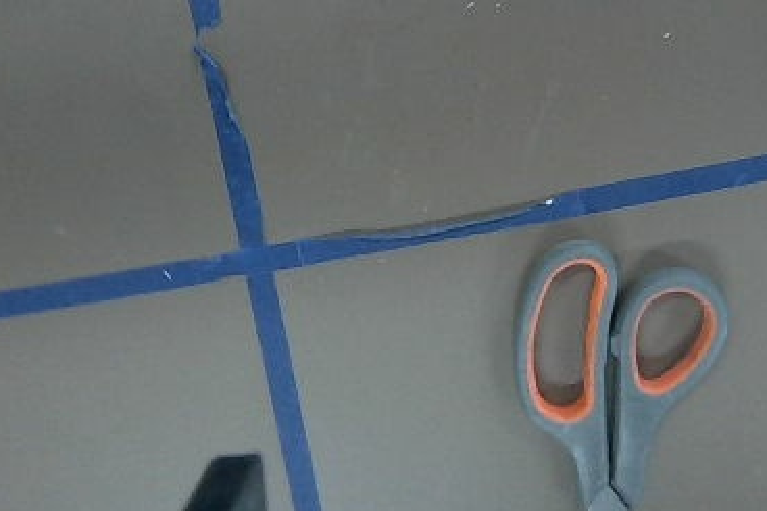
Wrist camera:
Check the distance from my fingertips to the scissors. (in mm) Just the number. 212
